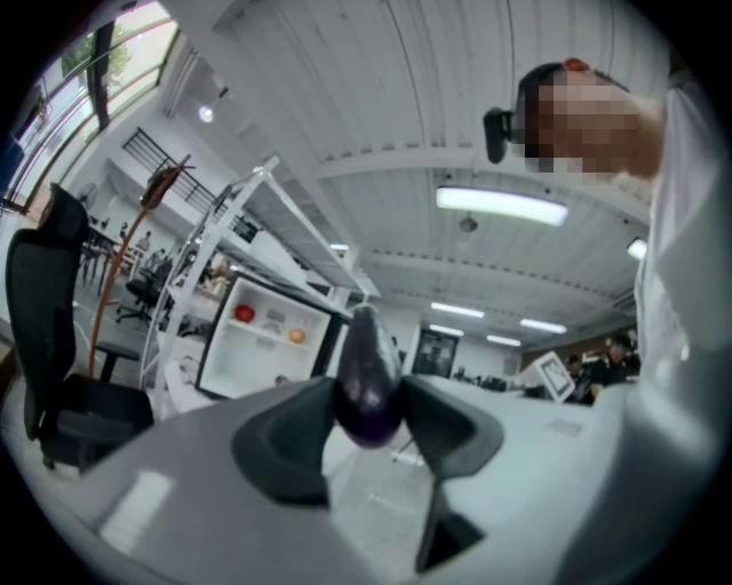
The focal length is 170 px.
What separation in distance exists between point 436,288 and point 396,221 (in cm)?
220.4

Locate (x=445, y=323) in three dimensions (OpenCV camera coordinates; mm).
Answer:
(2732, 1116, 5709)

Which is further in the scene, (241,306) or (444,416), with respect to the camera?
(241,306)

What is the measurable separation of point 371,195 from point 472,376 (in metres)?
6.528

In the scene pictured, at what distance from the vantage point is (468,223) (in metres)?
1.480

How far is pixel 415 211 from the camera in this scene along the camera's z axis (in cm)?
206.3

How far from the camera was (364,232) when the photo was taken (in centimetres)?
284.7

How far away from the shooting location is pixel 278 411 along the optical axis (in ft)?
0.209

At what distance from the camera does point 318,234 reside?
4.433 feet

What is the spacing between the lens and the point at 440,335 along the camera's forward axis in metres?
5.806

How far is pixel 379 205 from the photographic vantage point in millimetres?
2155

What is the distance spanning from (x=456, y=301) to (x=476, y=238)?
7.982ft

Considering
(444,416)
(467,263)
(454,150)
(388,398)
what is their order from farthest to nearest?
(467,263)
(454,150)
(388,398)
(444,416)

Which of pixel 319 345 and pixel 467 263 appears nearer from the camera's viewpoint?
pixel 319 345

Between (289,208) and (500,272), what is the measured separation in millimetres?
3075

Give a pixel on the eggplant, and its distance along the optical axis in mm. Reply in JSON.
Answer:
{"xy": [368, 383], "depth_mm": 103}

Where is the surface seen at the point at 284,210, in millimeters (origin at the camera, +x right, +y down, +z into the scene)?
(-596, -584, 1093)

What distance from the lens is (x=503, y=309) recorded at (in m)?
3.699
